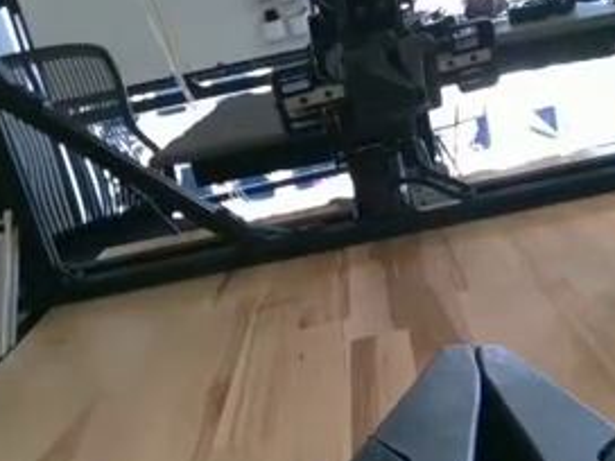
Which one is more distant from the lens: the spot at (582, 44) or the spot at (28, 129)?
spot at (582, 44)
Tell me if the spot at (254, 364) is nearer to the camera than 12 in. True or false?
False
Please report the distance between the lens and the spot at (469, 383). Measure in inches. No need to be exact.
3
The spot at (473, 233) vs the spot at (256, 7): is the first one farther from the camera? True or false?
False
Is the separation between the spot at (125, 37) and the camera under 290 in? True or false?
True
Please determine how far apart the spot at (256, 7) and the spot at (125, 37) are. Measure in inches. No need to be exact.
22
